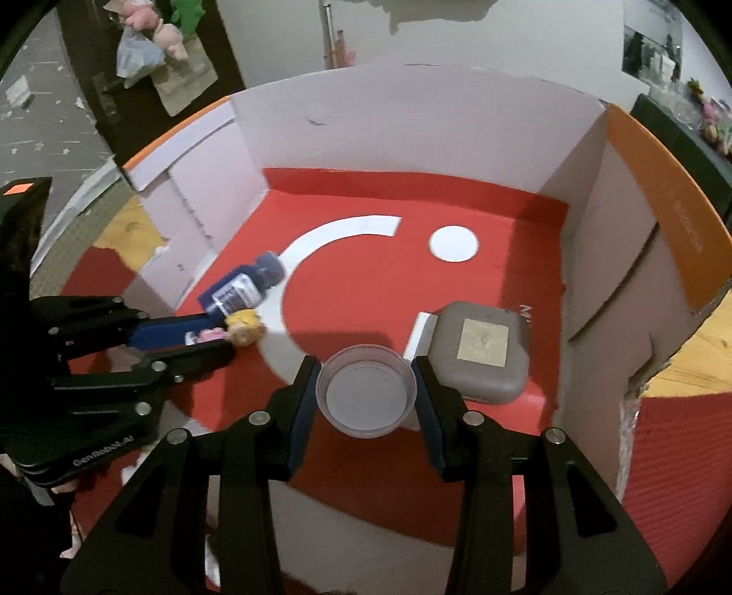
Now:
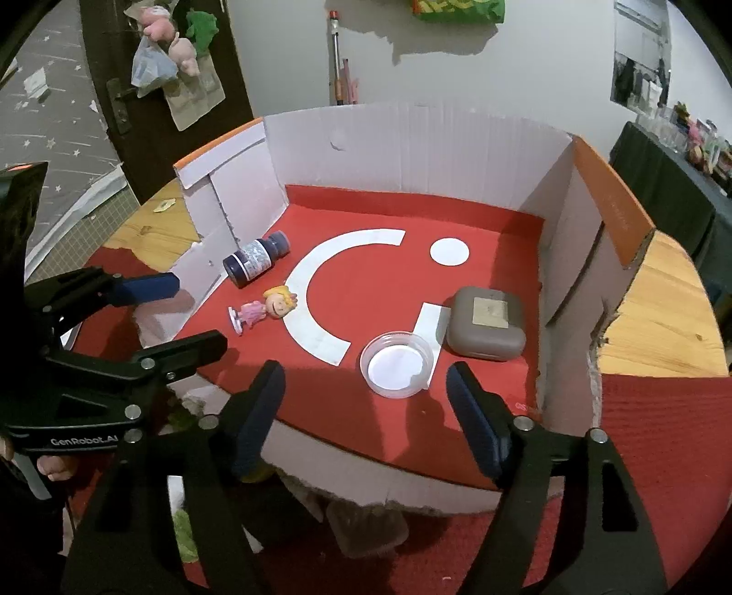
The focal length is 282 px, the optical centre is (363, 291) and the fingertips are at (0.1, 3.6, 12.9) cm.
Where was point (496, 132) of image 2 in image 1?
[508, 98]
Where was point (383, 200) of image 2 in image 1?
[375, 181]
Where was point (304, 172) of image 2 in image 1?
[283, 153]
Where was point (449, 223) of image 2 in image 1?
[454, 207]
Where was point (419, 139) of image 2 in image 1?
[414, 108]
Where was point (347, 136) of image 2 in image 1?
[328, 108]
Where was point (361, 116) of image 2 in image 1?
[343, 82]
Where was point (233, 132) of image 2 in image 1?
[193, 117]
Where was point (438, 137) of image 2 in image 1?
[434, 103]
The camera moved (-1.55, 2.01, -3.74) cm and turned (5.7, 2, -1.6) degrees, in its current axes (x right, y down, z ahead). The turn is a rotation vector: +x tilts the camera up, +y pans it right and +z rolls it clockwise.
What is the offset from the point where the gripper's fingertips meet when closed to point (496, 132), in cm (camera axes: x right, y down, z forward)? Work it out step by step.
Match in image 1: (508, 98)
Lens distortion: too large to triangulate
Depth: about 16.6 cm
Right of the camera: about 9.8 cm
Down from the camera: about -11.6 cm
From the fingertips = (right, down, depth) - fingertips = (9.8, -11.6, 16.6) - (0.1, 3.6, 12.9) = (9.7, -15.2, 3.7) cm
Between the fingers? no
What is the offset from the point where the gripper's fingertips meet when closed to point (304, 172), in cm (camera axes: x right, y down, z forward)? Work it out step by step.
Match in image 1: (283, 153)
Lens distortion: too large to triangulate
Depth: about 26.0 cm
Right of the camera: about -5.8 cm
Down from the camera: about -11.9 cm
From the fingertips = (right, down, depth) - fingertips = (-5.8, -11.9, 26.0) - (0.1, 3.6, 12.9) = (-5.9, -15.5, 13.1) cm
Between the fingers? no
